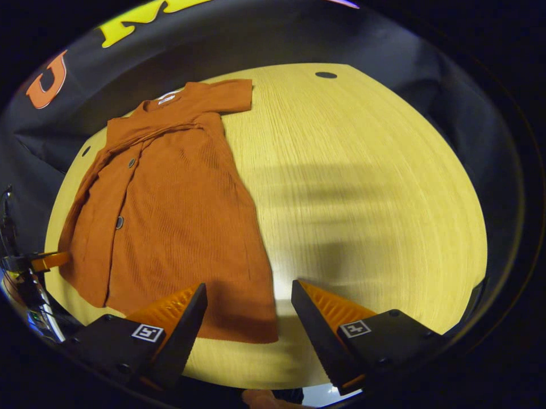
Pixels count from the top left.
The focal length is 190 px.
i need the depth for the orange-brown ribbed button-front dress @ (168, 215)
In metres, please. The depth of the orange-brown ribbed button-front dress @ (168, 215) is 0.186 metres.
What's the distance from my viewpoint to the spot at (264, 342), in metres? The camera is separated from the spot at (264, 342) by 0.119 metres.
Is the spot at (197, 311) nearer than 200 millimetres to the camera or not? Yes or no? Yes.
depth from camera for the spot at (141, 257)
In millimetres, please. From the lens, the spot at (141, 257) is about 161 millimetres away.
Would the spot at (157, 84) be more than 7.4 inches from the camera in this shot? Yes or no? Yes.
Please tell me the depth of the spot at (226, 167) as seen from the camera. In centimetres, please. The spot at (226, 167) sits 21.4 centimetres from the camera.
